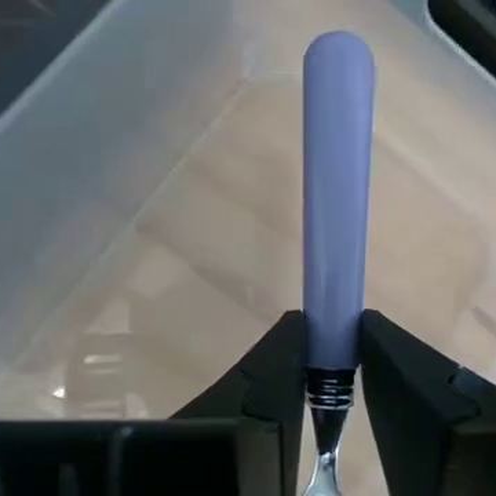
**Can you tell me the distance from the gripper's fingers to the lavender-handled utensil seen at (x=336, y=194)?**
The gap from the gripper tips to the lavender-handled utensil seen at (x=336, y=194) is around 1.3 inches.

